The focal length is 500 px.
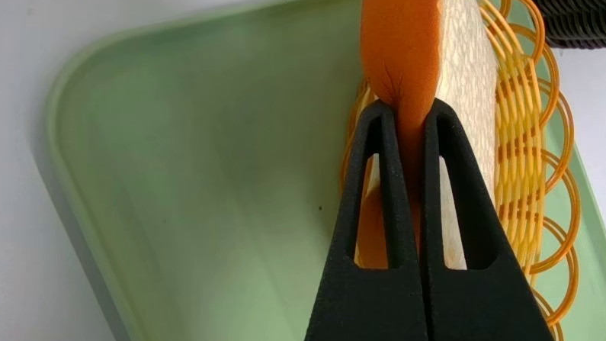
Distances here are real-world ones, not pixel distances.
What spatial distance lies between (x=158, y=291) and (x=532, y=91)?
182 millimetres

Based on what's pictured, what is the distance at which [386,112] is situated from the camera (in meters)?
0.110

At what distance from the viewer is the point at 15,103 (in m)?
0.168

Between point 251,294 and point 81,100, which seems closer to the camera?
point 81,100

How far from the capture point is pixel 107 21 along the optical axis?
18.4 cm

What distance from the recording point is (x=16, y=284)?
16.5cm

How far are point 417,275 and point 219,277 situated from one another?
12.9 cm

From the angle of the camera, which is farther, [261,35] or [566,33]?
[566,33]

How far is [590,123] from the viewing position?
1.096ft

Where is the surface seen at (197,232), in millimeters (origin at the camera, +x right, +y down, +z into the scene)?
(-38, 22, 190)

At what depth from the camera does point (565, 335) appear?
28.9cm

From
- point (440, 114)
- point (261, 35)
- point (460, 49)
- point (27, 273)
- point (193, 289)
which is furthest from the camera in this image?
point (261, 35)

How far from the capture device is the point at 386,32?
11.5 cm

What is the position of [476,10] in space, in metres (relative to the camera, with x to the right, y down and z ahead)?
(0.056, -0.051, 0.150)

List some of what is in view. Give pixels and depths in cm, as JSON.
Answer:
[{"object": "bread", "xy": [428, 40], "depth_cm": 11.1}, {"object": "green tray", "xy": [187, 162], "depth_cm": 19.1}, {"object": "wicker dish", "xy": [537, 162], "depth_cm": 21.8}]

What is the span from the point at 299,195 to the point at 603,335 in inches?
9.40

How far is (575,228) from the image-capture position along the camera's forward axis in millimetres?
209

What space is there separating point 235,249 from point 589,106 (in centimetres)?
28.2
